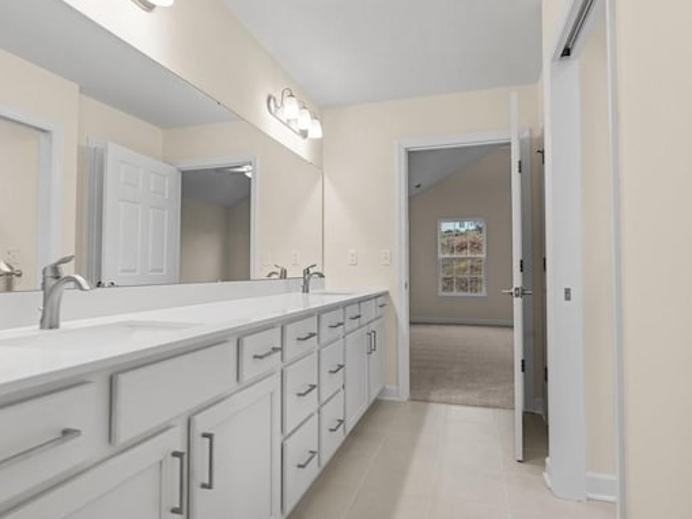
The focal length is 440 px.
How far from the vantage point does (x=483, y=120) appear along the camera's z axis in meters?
3.31

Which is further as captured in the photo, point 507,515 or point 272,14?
point 272,14

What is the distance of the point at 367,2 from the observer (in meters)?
2.29

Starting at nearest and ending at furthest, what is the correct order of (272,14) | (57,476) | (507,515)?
(57,476), (507,515), (272,14)

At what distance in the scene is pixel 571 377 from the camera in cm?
194

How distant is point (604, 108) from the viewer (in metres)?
1.91

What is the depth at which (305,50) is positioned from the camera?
280cm

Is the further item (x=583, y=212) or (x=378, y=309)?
(x=378, y=309)

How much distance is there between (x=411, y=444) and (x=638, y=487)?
158 centimetres

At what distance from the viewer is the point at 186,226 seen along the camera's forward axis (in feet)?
6.73

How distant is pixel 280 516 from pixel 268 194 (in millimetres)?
1859

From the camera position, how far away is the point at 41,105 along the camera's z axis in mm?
1357

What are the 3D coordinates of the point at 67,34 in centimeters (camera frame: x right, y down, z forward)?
(-91, -73, 144)

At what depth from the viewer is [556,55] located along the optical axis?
193cm

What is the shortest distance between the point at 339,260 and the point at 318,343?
173cm

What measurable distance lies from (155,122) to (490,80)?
2.38 m

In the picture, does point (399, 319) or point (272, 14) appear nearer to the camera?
point (272, 14)

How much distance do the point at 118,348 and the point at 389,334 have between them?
106 inches

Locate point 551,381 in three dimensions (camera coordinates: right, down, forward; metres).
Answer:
(0.93, 0.55, 2.00)

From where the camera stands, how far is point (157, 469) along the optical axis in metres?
0.95

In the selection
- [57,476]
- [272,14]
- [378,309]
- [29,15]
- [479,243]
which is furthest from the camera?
[479,243]

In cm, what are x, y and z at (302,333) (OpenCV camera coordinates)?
(-17, 29, 173)

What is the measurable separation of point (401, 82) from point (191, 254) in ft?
6.73
